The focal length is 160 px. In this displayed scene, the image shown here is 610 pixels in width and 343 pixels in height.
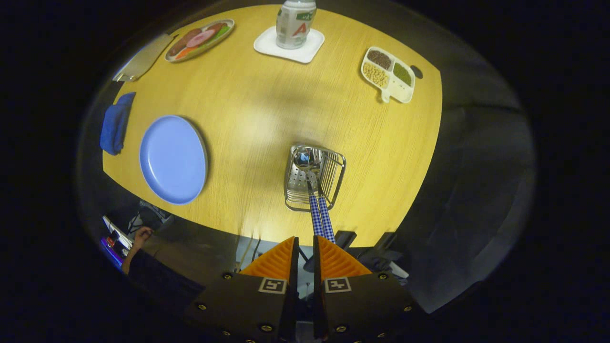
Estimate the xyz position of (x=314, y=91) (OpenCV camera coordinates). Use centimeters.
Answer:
(1.0, -19.4, 26.4)

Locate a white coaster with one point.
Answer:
[304, 53]

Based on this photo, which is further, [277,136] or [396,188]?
[396,188]

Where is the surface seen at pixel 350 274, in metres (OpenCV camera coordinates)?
(0.026, 0.069, 0.077)

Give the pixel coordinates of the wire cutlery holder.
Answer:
(315, 177)

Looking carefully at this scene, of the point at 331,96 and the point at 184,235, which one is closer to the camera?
the point at 331,96

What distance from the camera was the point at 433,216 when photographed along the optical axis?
0.449m

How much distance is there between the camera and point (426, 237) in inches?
18.77

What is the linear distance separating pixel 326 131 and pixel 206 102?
0.258 m

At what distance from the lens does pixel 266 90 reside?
0.247 meters

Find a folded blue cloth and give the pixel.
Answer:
(114, 124)

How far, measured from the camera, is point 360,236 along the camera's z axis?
41.8 cm

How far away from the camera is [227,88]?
22.8cm

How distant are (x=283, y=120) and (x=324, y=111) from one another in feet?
0.268

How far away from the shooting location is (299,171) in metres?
0.306

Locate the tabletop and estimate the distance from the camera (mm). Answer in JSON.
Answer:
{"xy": [248, 119], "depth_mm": 260}

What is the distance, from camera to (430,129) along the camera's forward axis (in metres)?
0.334

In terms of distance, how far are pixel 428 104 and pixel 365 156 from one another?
296 millimetres

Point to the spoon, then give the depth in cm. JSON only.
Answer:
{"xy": [305, 159], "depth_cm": 29.7}

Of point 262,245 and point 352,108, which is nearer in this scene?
point 352,108

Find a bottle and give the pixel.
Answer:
(295, 21)

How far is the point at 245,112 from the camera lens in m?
0.254

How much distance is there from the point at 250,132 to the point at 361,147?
0.231 m
